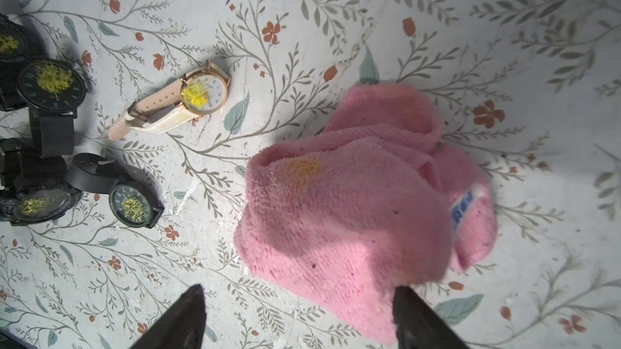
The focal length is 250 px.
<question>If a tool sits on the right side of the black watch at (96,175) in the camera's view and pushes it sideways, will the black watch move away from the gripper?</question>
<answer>Yes</answer>
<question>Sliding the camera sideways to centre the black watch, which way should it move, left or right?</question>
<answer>Left</answer>
